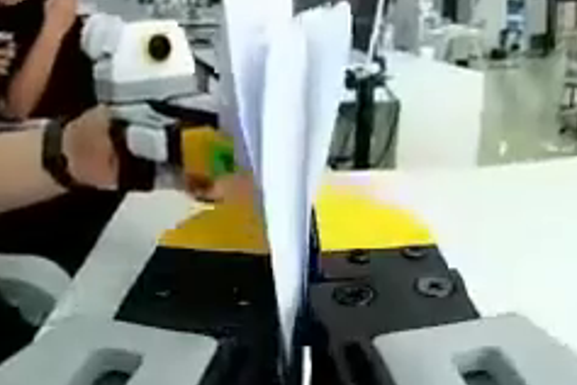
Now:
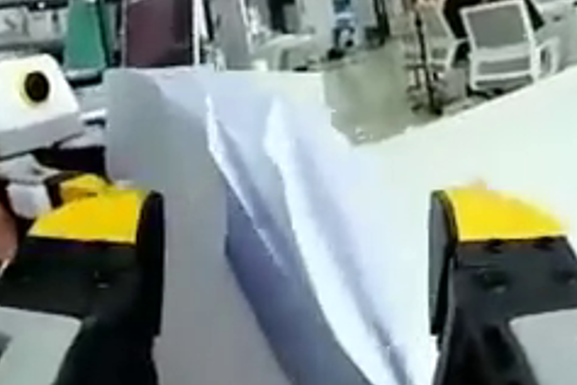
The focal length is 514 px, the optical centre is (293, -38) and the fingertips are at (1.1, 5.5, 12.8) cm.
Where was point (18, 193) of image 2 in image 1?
[136, 134]
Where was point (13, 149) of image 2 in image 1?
[129, 97]
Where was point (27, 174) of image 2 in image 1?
[146, 118]
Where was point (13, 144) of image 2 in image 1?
[129, 93]
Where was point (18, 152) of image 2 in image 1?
[134, 100]
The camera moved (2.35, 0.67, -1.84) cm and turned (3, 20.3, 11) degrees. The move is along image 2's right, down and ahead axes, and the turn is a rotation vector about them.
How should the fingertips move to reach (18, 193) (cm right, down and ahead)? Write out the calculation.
Same point in image 1: (136, 134)
Lens distortion: too large to triangulate
Estimated depth ≈ 24.9 cm
Right of the camera ≈ -16.2 cm
Down from the camera ≈ 13.6 cm
Offset = (right, down, depth) - fingertips = (-16.2, 13.6, 24.9) - (1.1, 5.5, 12.8) = (-17.3, 8.1, 12.1) cm
Between the fingers? no
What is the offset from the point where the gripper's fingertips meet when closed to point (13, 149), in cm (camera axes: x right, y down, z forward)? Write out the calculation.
Same point in image 1: (129, 97)
Lens distortion: too large to triangulate
Estimated depth ≈ 27.8 cm
Right of the camera ≈ -17.9 cm
Down from the camera ≈ 12.0 cm
Offset = (right, down, depth) - fingertips = (-17.9, 12.0, 27.8) - (1.1, 5.5, 12.8) = (-19.0, 6.5, 15.0) cm
Between the fingers? no
